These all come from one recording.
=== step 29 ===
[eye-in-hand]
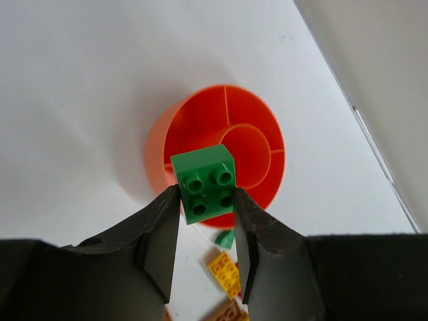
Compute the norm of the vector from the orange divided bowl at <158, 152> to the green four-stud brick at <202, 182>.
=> 12.5 centimetres
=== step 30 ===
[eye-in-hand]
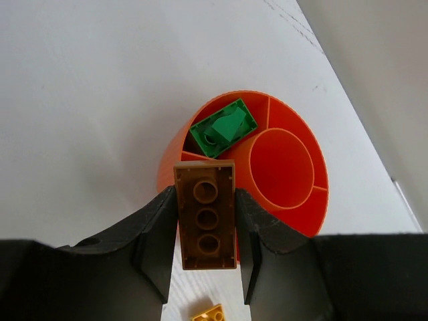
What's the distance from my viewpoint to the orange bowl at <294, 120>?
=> 25.1 centimetres
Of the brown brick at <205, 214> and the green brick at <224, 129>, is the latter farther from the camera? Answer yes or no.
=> Yes
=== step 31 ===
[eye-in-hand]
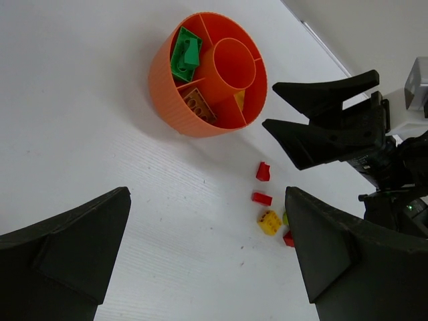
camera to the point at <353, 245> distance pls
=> 7.6 centimetres
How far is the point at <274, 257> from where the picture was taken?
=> 47.2 centimetres
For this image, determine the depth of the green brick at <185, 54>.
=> 29.0 centimetres
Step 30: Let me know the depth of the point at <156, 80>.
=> 29.4 centimetres
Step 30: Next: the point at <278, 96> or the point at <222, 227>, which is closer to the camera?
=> The point at <222, 227>
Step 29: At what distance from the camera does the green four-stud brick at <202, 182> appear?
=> 13.8 centimetres
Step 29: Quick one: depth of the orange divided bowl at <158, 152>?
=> 25.2 centimetres
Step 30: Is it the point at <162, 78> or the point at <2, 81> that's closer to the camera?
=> The point at <2, 81>
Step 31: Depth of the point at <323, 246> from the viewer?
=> 9.7 centimetres
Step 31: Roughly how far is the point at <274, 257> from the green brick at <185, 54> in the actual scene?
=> 37.1 centimetres
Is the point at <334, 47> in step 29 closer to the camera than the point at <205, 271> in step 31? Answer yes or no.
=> No
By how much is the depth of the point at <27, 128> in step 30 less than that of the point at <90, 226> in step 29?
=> 6.0 centimetres
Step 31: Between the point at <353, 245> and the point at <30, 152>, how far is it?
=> 32.5 centimetres
